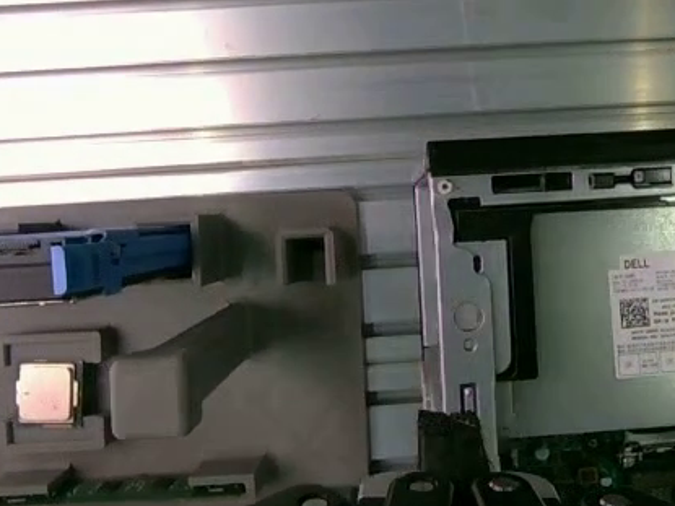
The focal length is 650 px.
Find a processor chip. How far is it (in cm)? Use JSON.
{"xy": [47, 386], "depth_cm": 35.2}
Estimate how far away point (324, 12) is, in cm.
38.3
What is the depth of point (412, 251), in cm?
38.0
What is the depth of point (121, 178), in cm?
37.8
